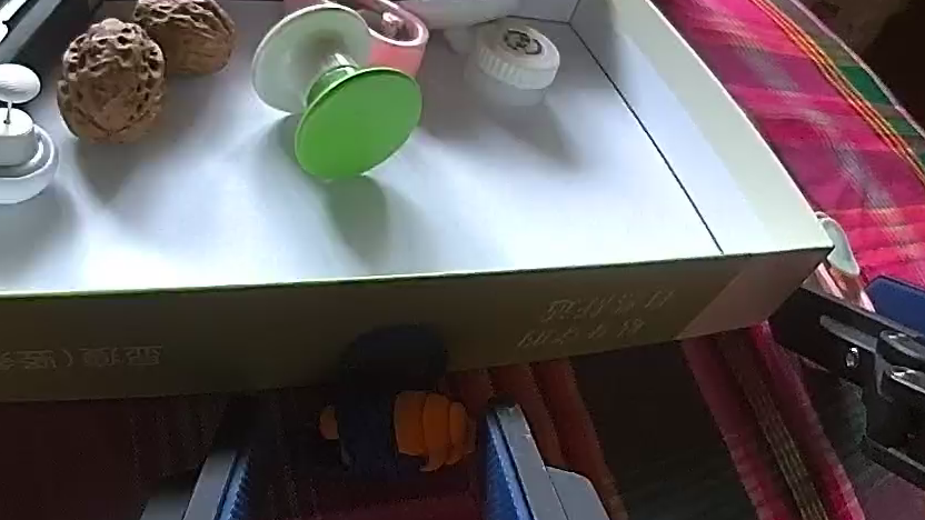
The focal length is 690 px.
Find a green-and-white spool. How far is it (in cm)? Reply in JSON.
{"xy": [340, 93], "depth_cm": 15.0}
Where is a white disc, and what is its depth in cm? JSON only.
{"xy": [515, 60], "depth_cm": 19.7}
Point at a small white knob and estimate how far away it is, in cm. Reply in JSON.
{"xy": [3, 143], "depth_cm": 13.4}
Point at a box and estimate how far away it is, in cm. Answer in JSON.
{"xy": [173, 349], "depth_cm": 11.1}
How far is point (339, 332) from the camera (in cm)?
11.9
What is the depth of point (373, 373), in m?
0.128
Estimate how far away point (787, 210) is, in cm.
16.3
